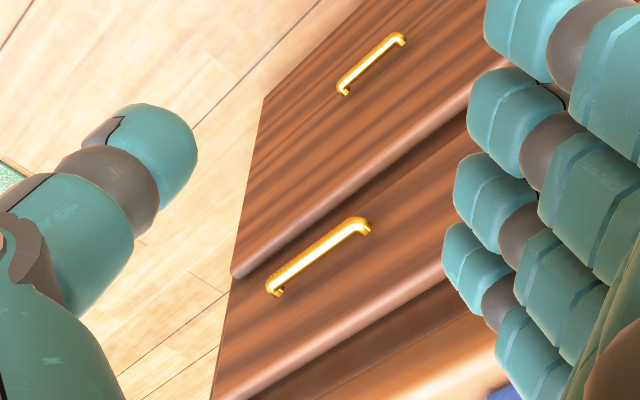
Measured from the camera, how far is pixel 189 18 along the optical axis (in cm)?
109.0

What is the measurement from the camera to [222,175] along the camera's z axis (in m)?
1.320

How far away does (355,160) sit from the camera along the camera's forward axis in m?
0.650

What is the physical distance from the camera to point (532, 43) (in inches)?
5.08

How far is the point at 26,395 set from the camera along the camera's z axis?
0.085 m

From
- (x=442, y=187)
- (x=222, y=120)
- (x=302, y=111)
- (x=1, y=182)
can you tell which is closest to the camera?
(x=442, y=187)

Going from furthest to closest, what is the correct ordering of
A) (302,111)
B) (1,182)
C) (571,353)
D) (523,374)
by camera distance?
(1,182), (302,111), (523,374), (571,353)

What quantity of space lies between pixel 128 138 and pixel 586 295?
12.2 cm

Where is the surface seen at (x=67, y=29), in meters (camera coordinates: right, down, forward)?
(-0.502, -0.339, 1.107)

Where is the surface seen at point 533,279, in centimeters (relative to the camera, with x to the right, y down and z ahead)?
(5.6, 2.1, 14.5)

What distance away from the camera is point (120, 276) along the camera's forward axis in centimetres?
153.4

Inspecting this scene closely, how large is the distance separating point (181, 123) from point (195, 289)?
1.456 metres

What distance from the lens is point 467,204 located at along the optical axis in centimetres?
17.3

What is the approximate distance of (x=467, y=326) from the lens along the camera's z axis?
39.2cm

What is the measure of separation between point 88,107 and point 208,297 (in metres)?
0.632

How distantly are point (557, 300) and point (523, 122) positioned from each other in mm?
45

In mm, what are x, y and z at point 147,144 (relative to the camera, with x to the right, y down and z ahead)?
(-47, -15, 152)

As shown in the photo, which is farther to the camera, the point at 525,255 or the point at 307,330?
the point at 307,330

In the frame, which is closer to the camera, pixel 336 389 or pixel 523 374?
pixel 523 374

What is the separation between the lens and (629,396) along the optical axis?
4.9cm

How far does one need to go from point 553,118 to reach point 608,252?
38 mm

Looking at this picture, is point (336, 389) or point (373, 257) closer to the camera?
point (336, 389)

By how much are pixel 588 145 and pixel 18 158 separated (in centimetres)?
140.3
